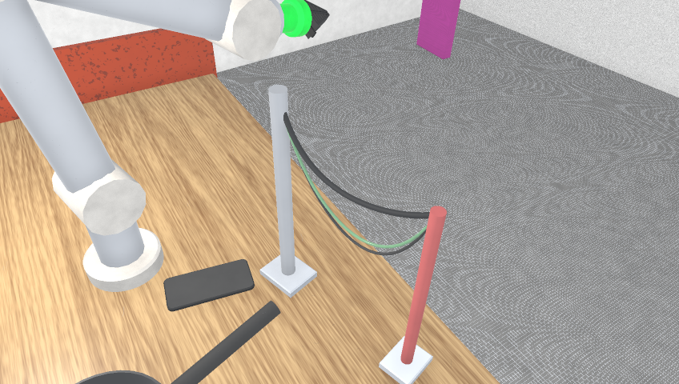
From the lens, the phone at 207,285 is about 82.9 cm away.
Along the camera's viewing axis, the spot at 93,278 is 80.6 cm out.
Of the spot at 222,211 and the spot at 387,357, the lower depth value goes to the spot at 387,357.
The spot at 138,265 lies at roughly 82.3 cm from the camera.
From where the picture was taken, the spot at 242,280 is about 83.9 cm away.
